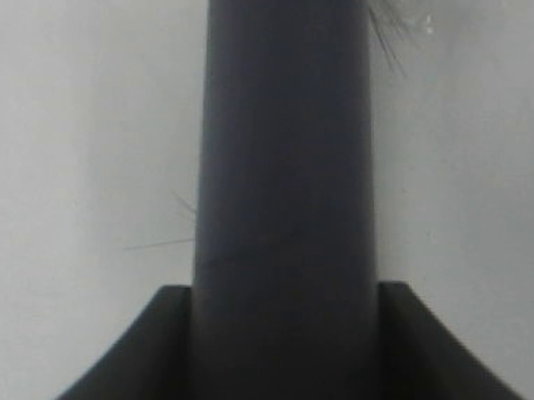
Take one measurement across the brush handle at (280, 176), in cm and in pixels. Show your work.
Real size ≈ 2.6 cm
Opposite edges: (201, 175), (369, 178)
Apparent size = √((369 - 201)² + (178 - 175)²) = 168 px
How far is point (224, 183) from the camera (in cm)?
10.6
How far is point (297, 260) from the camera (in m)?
0.100
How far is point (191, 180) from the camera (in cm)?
23.0
